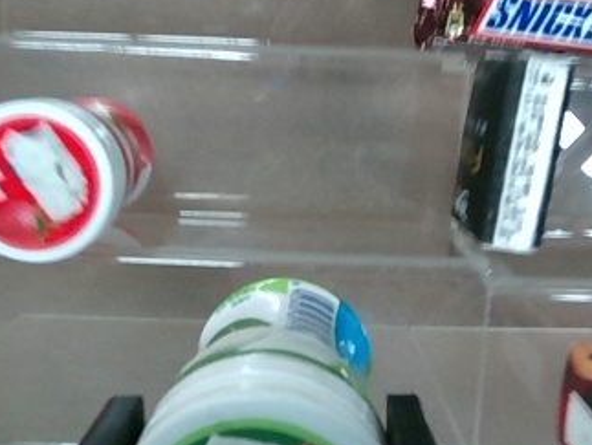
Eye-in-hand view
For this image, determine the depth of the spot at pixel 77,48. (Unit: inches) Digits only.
15.4
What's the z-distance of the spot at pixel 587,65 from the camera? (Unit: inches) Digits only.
14.4
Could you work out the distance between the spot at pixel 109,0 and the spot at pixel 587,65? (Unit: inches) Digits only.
10.3
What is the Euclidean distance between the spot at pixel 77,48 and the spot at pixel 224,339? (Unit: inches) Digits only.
10.9
